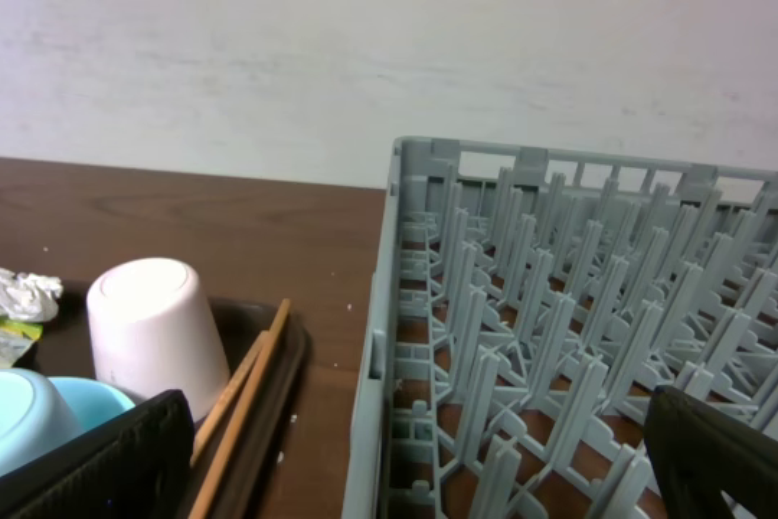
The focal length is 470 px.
Input: Where should a robot be, left or right of the cup, to pull it away from the side edge of the picture it's nearest?
Output: right
Input: Relative to the cup, which way, left or right in the camera view, is the gripper's sideways misalignment?
Output: right
